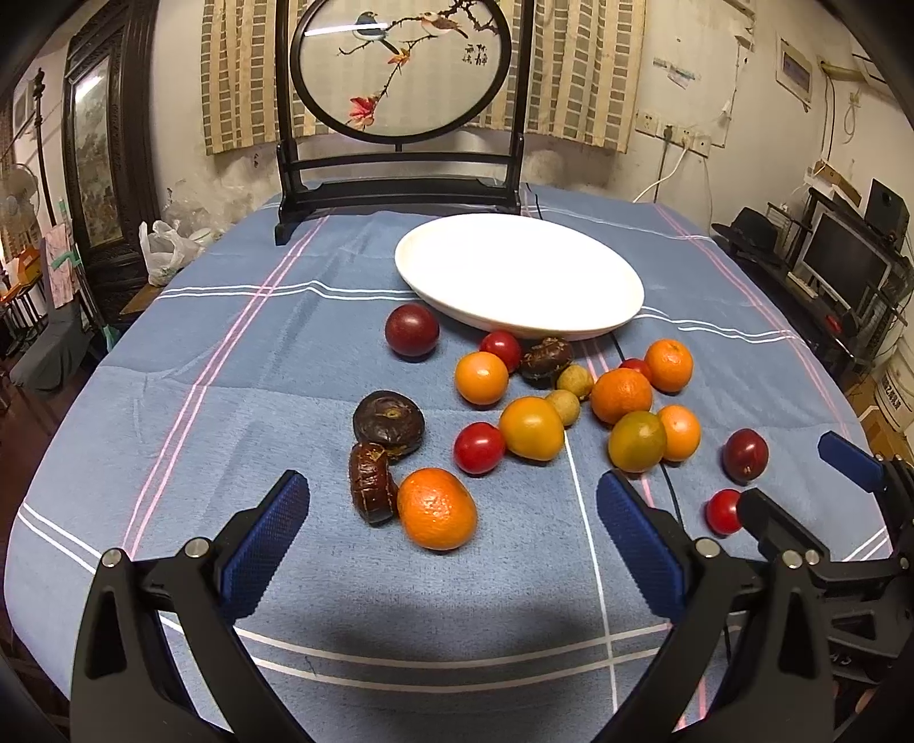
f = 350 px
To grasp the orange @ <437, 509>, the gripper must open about 36mm.
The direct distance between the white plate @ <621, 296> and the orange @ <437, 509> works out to 294mm.
